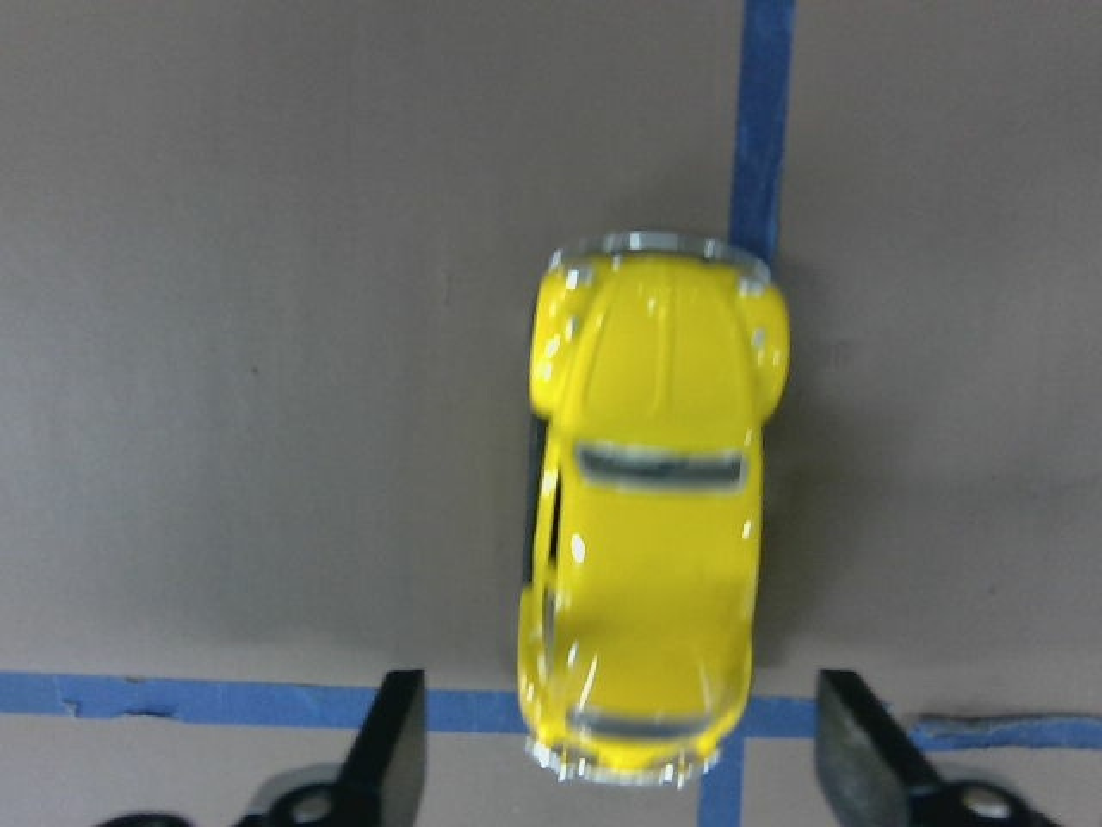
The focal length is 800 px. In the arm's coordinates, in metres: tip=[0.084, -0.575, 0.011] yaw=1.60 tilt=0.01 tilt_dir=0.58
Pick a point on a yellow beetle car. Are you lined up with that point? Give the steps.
Yellow beetle car: pixel (660, 328)
Spot straight below the gripper: (617, 703)
Offset right in the picture ≈ 0.007 m
Offset up in the picture ≈ 0.075 m
Picture right, in the arm's axes = (cos(yaw), sin(yaw)) = (cos(1.60), sin(1.60)) = (-0.029, 1.000)
Picture up, in the arm's axes = (-sin(yaw), cos(yaw)) = (-1.000, -0.029)
Move = offset right × picture right + offset up × picture up = 0.007 × (-0.029, 1.000) + 0.075 × (-1.000, -0.029) = (-0.075, 0.005) m
Goal = tip + move = (0.084, -0.575) + (-0.075, 0.005) = (0.009, -0.570) m
Distance to move = √((-0.075)² + 0.005²) = 0.075 m
Lined up (within 0.02 m)? 0.075 ≥ 0.02, so no
